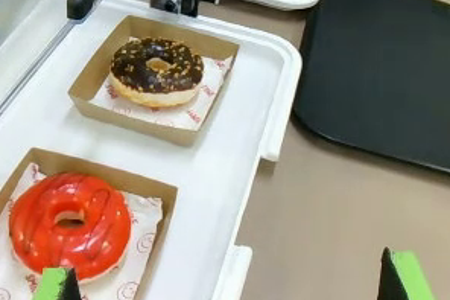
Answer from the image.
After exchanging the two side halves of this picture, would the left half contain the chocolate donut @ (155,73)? no
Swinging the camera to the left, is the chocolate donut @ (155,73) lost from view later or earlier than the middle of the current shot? later
